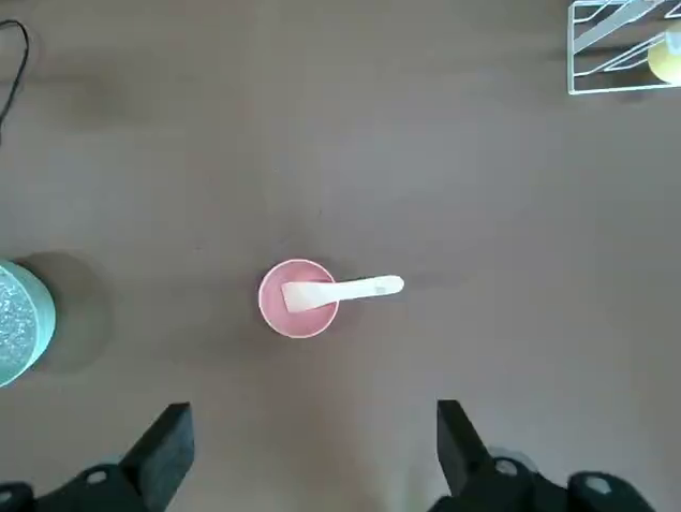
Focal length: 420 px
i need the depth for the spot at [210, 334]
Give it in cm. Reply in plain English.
That's 68.6 centimeters.
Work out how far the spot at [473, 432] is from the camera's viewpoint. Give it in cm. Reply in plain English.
Looks like 11.3 centimeters.
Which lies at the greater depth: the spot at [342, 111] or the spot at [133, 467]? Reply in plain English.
Farther: the spot at [342, 111]
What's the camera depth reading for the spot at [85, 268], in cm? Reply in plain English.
Depth: 67.2 centimeters.
